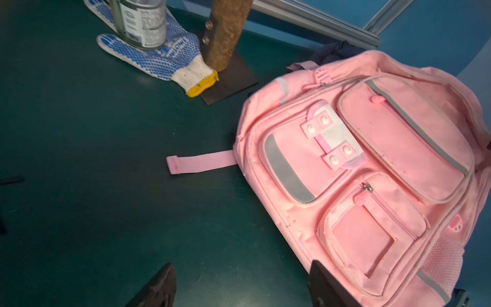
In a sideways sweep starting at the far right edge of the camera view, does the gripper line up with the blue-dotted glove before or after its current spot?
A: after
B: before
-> A: after
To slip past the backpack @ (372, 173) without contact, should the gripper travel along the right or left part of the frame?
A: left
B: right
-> A: left
